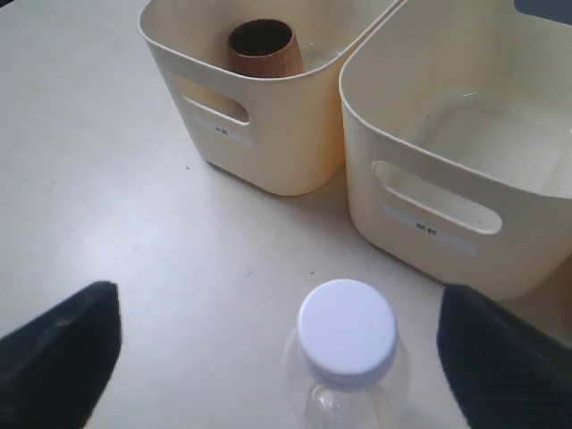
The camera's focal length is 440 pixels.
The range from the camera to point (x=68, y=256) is 0.388 metres.
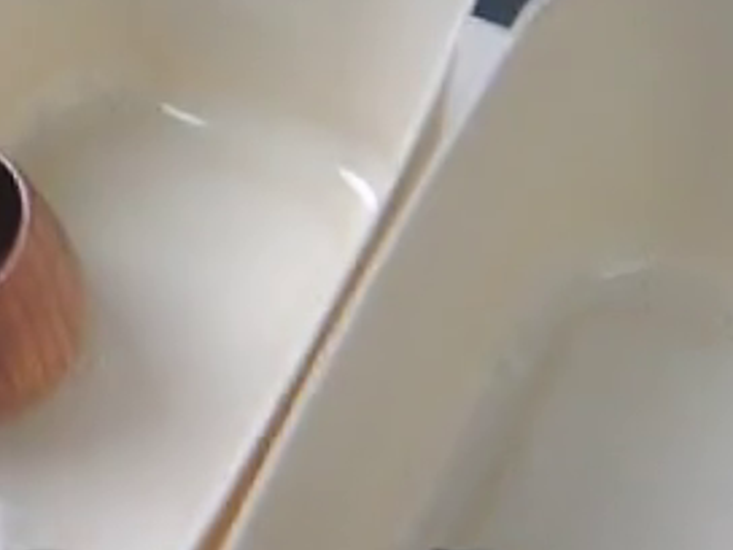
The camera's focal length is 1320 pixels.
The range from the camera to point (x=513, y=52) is 0.303 metres.
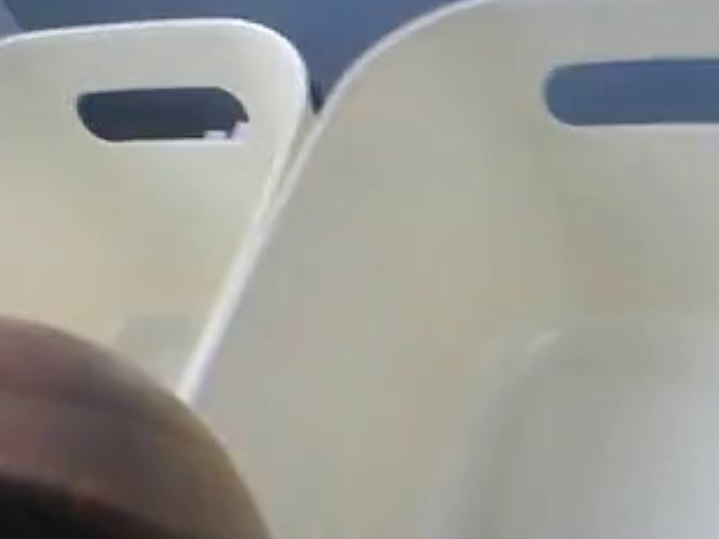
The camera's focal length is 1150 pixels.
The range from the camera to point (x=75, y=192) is 0.473 metres.
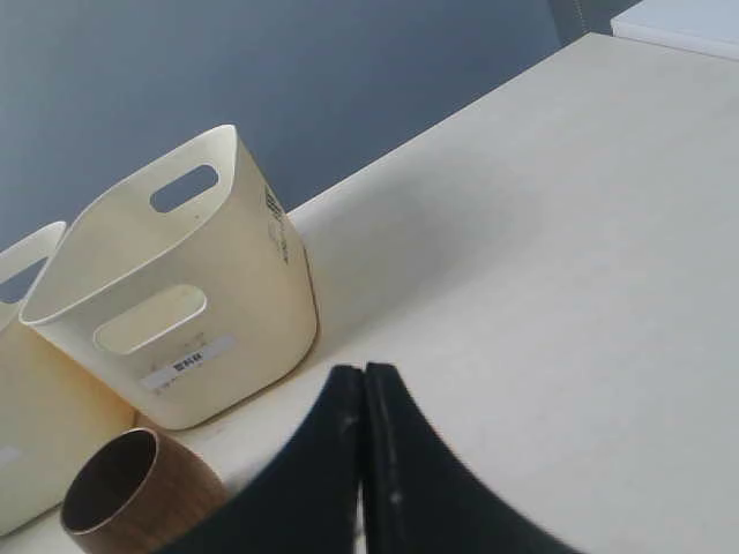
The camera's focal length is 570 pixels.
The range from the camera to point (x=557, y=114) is 0.549 metres.
